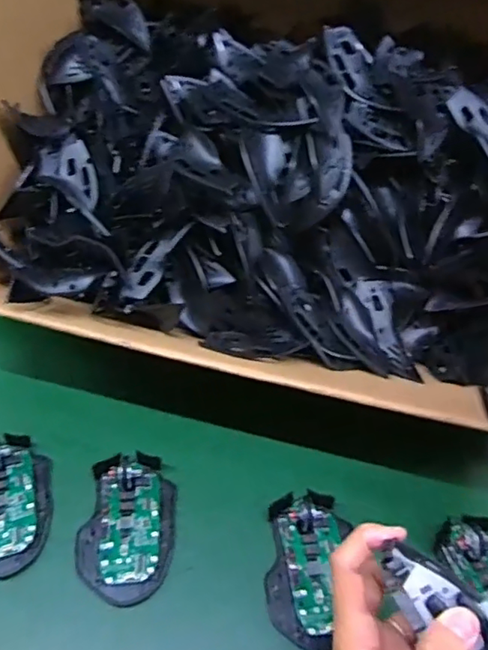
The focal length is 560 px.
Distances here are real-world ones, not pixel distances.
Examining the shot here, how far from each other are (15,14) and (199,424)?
390 mm

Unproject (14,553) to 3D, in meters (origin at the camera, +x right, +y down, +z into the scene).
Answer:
(-0.175, 0.173, 0.436)

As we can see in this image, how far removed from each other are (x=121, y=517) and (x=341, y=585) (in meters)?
0.202

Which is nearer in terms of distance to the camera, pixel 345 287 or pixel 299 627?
pixel 299 627

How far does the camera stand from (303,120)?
0.462 m

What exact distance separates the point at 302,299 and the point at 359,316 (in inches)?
2.23

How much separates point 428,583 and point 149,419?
0.306 meters

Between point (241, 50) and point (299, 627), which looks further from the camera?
point (241, 50)

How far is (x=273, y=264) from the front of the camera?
48.9 centimetres

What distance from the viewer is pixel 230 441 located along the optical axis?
0.528 metres

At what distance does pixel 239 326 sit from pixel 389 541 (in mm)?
216

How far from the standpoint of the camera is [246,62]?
489mm

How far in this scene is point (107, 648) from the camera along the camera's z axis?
0.401 meters

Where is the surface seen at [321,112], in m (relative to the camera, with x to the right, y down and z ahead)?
(0.062, -0.172, 0.444)

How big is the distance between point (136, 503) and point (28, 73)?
0.382 metres

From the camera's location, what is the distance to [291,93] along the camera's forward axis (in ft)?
1.521

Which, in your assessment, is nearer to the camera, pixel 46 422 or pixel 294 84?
pixel 294 84

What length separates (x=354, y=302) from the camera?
493 mm

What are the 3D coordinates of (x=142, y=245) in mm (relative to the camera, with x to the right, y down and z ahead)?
(-85, -68, 469)

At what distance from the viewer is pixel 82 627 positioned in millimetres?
408

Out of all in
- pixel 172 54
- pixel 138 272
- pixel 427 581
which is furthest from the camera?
pixel 172 54

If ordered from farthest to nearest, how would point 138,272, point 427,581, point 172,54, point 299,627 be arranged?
point 172,54, point 138,272, point 299,627, point 427,581

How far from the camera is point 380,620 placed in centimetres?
35.2
